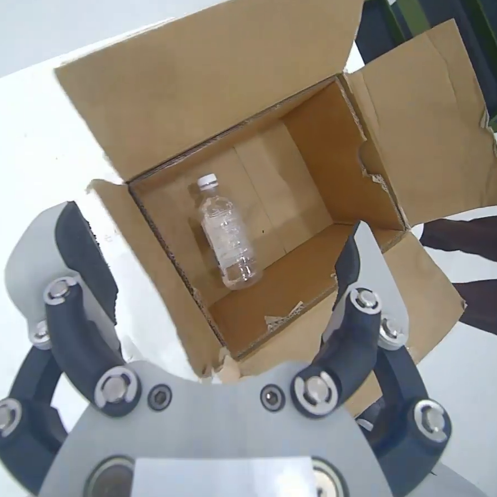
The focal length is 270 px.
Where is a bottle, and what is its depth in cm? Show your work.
Pixel: (222, 223)
Edge pixels: (204, 176), (246, 286)
Span in the image = √((246 − 204)² + (286 − 176)²) = 118 px
Actual span ≈ 18.4 cm
Distance = focal length × actual span ÷ span in the image = 270 × 18.4 ÷ 118 = 42.1 cm
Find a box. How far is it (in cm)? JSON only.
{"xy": [240, 89], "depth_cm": 26.2}
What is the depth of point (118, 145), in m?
0.234
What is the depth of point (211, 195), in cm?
45.4
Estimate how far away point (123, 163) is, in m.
0.254
